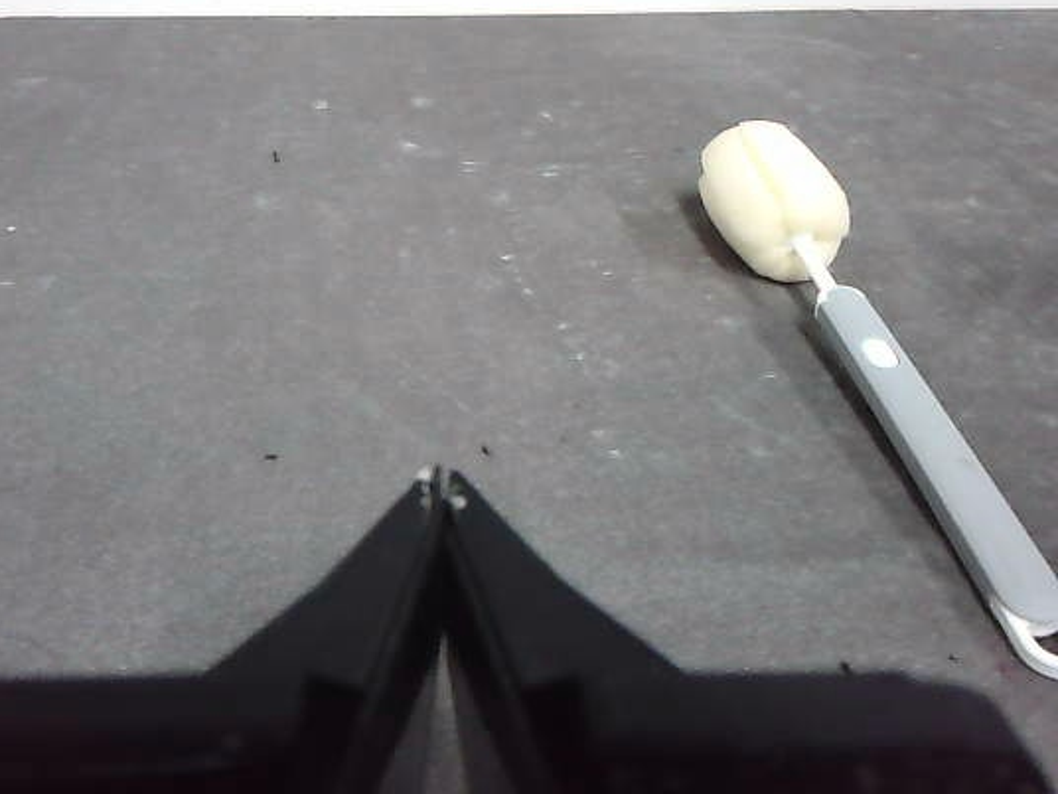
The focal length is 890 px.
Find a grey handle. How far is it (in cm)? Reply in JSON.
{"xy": [993, 546], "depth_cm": 26.1}
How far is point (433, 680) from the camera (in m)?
0.133
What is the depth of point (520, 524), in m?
0.278
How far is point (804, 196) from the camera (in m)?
0.359
